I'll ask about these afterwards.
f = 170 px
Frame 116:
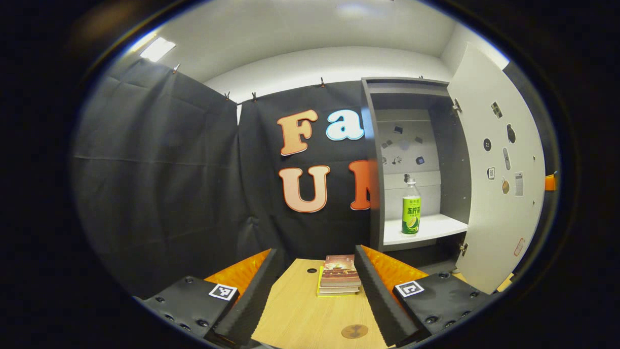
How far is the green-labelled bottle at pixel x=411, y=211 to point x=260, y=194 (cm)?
92.8 cm
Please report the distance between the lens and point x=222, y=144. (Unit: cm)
95.3 cm
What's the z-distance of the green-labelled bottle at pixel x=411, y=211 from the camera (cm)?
44.1 cm
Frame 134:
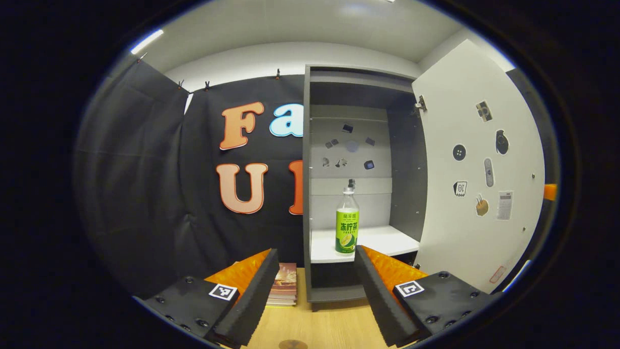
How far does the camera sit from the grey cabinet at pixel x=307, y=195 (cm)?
38.0 cm
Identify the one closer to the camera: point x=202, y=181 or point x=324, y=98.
point x=324, y=98
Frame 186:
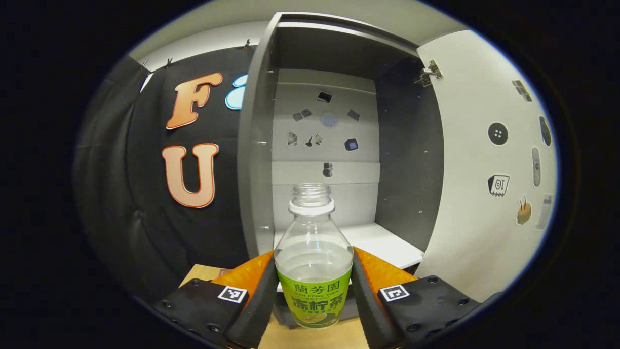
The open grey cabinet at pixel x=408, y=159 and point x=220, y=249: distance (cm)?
88.3 cm
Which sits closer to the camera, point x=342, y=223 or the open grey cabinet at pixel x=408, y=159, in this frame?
the open grey cabinet at pixel x=408, y=159
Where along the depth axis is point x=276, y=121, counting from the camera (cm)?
47.4 cm
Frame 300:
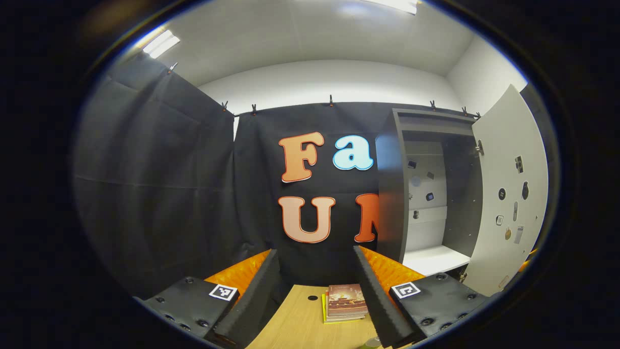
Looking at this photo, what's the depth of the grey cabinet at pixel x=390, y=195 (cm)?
53.7 cm
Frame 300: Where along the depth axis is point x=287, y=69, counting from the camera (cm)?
163.5 cm
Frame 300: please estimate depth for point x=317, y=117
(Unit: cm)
105.4 cm
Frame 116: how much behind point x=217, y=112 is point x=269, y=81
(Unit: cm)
68.7 cm
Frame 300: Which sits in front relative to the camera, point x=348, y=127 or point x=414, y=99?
point x=348, y=127
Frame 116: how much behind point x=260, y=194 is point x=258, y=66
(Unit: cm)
59.4 cm
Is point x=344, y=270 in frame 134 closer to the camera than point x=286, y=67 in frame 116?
yes
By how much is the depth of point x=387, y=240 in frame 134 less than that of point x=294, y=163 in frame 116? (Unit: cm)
56.3 cm
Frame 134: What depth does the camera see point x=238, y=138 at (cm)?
88.3 cm
